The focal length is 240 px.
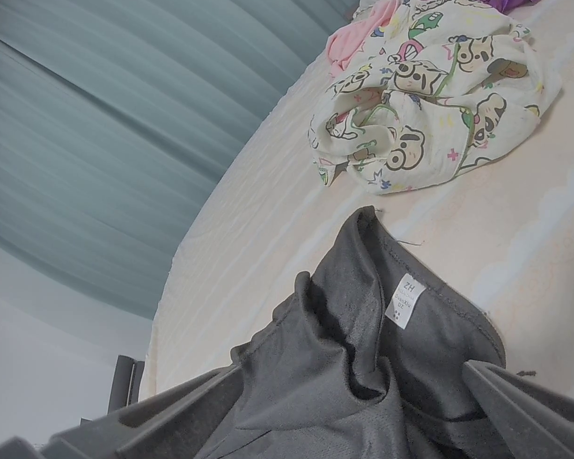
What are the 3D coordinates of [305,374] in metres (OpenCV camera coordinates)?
(0.010, 0.103, 0.156)

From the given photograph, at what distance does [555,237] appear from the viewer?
0.244 feet

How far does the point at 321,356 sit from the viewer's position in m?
0.145

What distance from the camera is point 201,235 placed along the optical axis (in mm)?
878

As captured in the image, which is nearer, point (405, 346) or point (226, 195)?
point (405, 346)

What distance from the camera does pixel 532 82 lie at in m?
0.089

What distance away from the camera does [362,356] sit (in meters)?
0.119

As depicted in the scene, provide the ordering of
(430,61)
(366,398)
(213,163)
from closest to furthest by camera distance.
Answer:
(366,398), (430,61), (213,163)

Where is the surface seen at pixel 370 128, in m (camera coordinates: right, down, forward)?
(0.071, -0.091, 0.200)

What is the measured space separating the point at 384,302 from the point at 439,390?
0.061 m

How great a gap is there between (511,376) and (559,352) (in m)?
0.044

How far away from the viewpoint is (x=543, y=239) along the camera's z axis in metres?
0.079

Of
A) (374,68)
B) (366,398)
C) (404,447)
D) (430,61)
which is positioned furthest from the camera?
(374,68)

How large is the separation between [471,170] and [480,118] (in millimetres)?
40

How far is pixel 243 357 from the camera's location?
0.757 ft

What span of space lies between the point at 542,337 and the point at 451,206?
100 mm

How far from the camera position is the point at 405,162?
15.3 centimetres

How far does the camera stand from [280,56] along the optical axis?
1.238 metres

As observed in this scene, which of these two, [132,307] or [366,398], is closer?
[366,398]

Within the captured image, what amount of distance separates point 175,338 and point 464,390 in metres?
0.670

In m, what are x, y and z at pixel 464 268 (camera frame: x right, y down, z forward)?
(0.101, 0.022, 0.113)

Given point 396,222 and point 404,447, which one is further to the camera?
point 396,222

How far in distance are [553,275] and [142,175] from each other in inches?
74.82
